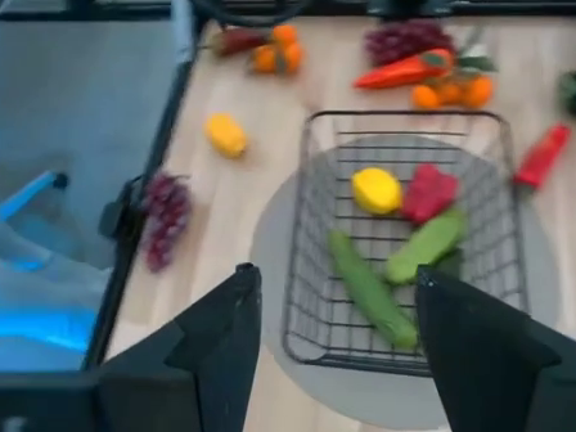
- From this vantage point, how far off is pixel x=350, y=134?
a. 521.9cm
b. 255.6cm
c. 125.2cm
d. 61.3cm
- d. 61.3cm
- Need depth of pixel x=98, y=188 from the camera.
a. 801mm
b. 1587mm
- b. 1587mm
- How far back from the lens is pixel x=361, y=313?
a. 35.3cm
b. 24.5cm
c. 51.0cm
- c. 51.0cm
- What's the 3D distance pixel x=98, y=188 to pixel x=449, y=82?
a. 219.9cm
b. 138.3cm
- b. 138.3cm
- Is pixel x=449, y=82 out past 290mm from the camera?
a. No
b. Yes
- b. Yes
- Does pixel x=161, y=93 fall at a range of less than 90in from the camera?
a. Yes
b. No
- a. Yes
